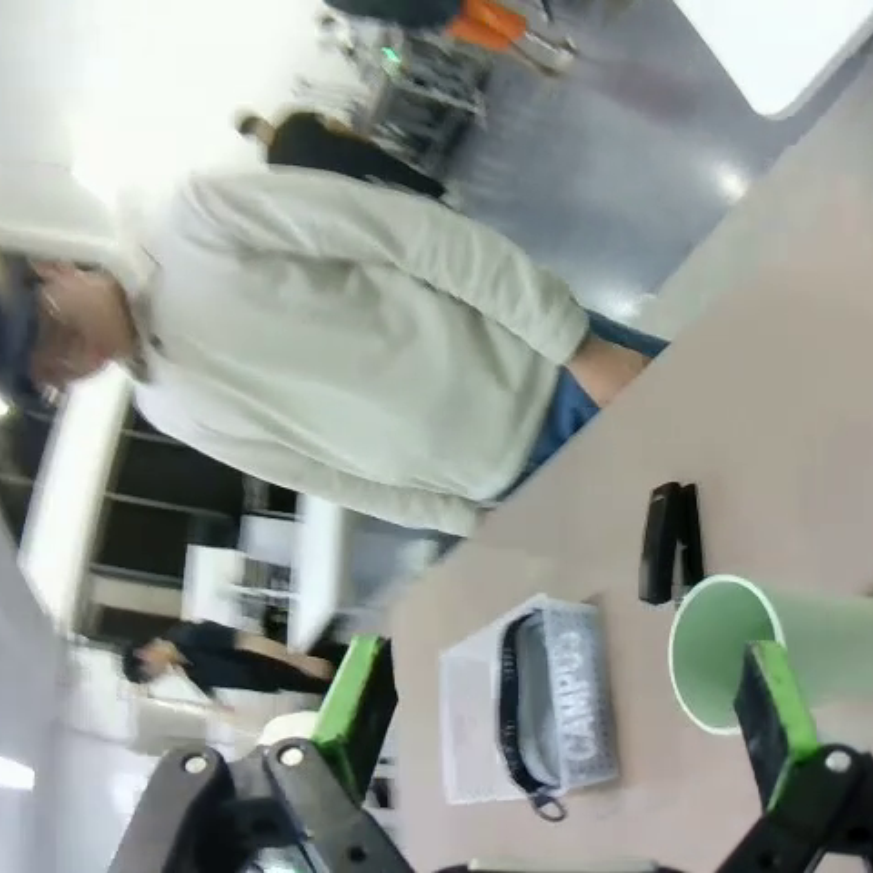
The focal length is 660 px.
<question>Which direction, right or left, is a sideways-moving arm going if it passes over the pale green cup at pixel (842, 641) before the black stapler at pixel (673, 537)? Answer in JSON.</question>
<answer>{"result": "left"}</answer>
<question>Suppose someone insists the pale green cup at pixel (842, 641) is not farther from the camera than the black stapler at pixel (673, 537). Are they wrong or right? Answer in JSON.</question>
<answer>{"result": "right"}</answer>
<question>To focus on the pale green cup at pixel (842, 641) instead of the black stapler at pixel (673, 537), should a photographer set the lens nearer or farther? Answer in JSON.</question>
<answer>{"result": "nearer"}</answer>
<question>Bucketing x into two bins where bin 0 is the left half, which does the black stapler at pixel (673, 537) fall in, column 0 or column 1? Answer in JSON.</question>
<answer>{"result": "column 1"}</answer>
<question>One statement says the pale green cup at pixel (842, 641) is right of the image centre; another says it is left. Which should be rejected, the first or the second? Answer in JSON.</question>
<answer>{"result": "the second"}</answer>
